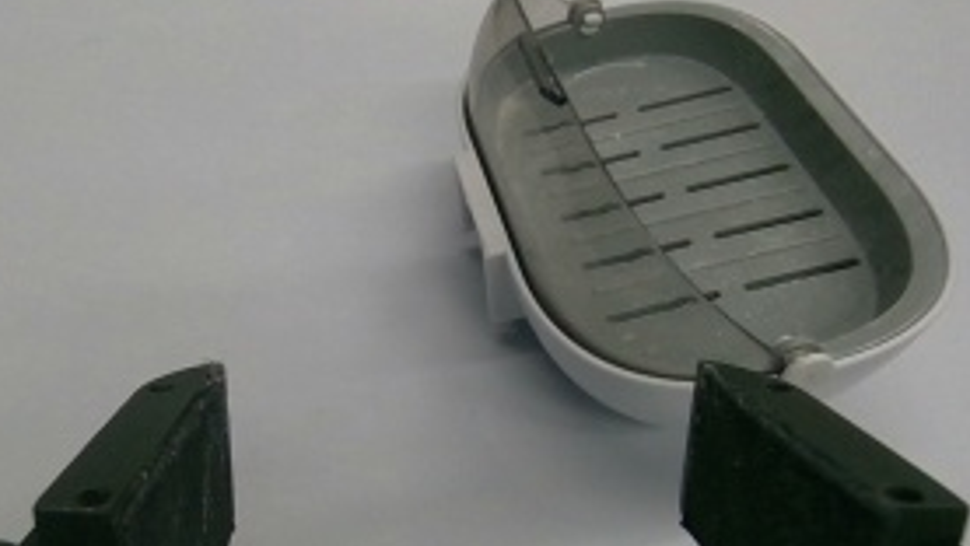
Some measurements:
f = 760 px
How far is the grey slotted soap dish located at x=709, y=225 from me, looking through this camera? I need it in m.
0.180 m
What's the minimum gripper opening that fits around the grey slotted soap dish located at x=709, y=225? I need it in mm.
101 mm
